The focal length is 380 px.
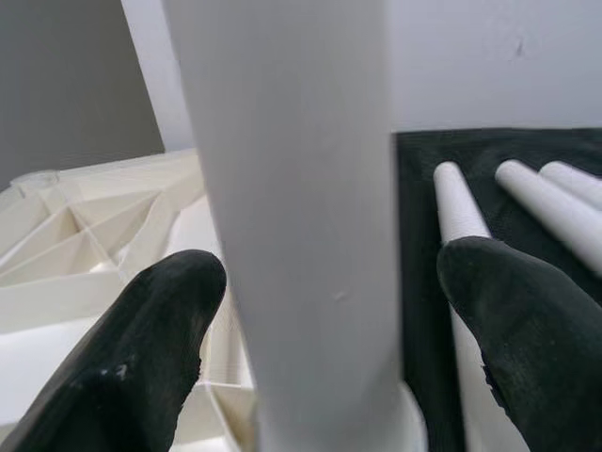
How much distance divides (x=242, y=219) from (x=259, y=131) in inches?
0.71

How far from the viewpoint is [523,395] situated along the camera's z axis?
0.217 ft

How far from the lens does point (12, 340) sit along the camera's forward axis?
24.9 cm

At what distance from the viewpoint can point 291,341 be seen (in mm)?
84

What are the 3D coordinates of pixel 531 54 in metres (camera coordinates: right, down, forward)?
(0.302, -0.219, 0.496)

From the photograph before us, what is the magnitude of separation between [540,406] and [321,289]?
0.138 feet

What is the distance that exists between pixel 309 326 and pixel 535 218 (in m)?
0.30

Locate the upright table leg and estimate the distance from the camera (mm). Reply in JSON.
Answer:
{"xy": [292, 207], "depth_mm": 71}

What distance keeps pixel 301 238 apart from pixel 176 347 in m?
0.03

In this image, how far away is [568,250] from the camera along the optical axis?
260mm

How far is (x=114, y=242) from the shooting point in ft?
1.20

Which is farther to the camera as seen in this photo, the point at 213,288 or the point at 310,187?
the point at 213,288

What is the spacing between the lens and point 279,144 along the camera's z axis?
0.07m

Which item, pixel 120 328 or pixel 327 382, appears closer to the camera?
pixel 120 328

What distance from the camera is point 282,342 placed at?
0.278 ft

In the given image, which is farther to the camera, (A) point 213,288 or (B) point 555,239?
(B) point 555,239

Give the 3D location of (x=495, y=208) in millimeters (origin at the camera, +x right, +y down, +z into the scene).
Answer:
(177, -12, 345)

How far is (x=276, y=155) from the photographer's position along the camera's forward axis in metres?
0.07
